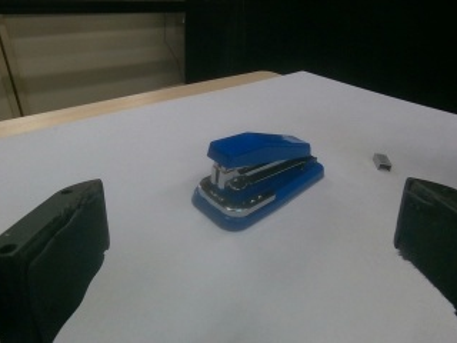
Given that the small grey block seen at (382, 160) won't move, must the blue stapler go left or right to reach it?
Right.

I'm curious, is the blue stapler narrower than 4.2 cm? Return a boolean.
False

